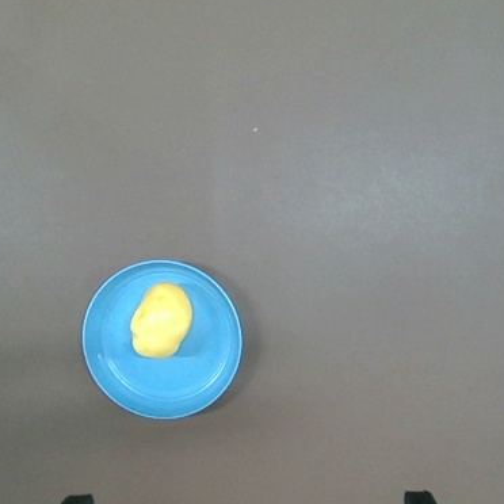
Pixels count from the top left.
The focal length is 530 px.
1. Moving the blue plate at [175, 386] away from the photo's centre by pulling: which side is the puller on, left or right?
left
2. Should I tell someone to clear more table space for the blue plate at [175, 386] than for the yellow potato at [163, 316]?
yes
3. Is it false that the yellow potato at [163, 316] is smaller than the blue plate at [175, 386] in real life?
no
